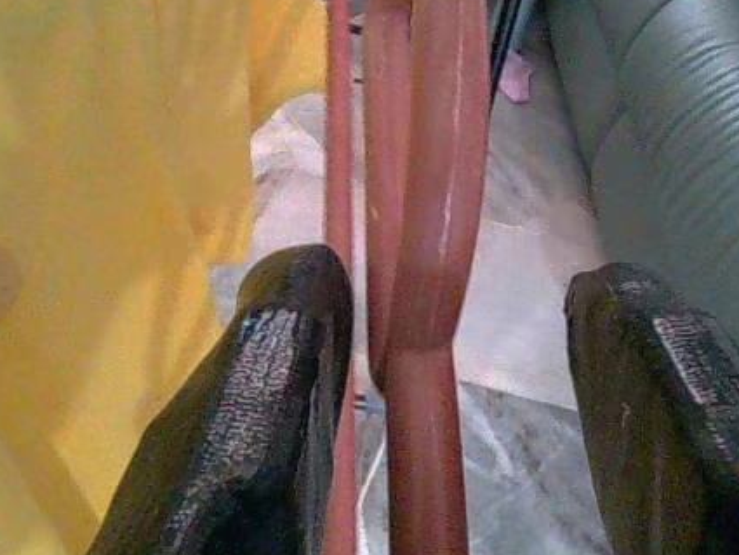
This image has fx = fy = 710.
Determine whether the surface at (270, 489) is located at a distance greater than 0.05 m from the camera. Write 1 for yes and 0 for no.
1
